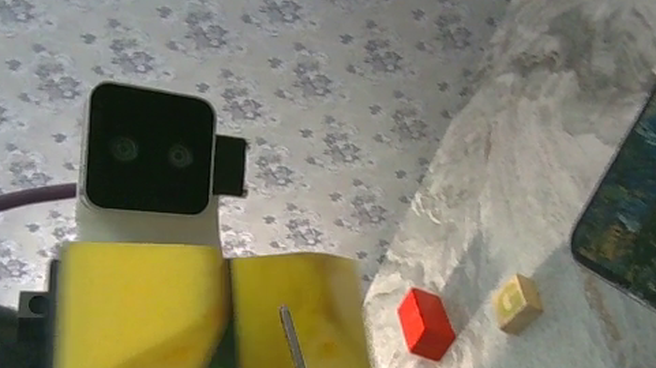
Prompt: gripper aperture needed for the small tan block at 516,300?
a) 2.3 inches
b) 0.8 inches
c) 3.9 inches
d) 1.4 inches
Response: d)

